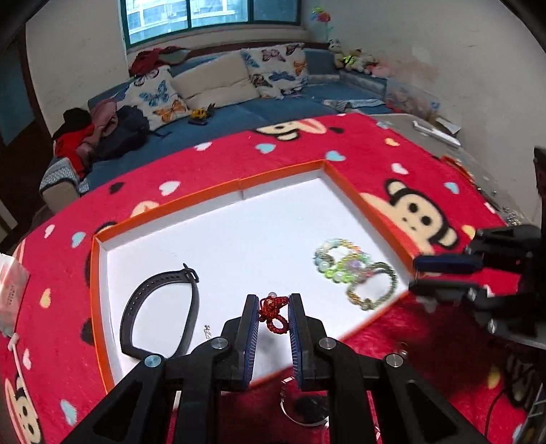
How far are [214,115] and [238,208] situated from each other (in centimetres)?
128.2

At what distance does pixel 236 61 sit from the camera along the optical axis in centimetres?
135.6

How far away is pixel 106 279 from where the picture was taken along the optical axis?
0.606 feet

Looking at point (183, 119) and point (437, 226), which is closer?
point (437, 226)

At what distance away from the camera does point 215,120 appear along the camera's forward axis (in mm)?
1212

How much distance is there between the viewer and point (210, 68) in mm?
1291

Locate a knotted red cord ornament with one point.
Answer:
(273, 313)

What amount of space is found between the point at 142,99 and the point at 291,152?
1.415 meters

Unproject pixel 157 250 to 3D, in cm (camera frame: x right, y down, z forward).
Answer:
(-12.5, 2.9, 21.5)

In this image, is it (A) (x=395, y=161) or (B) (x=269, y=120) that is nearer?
(A) (x=395, y=161)

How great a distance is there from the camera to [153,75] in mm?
1125

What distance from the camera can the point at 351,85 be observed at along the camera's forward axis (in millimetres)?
1763

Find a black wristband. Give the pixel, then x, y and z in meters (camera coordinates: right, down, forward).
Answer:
[159,313], at (-0.105, 0.082, 0.171)

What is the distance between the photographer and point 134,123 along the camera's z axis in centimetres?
100.0

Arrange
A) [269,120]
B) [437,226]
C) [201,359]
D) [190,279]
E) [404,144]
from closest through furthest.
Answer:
[201,359]
[190,279]
[437,226]
[404,144]
[269,120]

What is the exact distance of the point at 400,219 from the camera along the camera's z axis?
259 millimetres

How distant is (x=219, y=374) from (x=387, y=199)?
293mm

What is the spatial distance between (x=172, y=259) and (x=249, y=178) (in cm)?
12.3

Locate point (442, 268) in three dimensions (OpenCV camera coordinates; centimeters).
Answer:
(13.2, 3.3, 13.1)
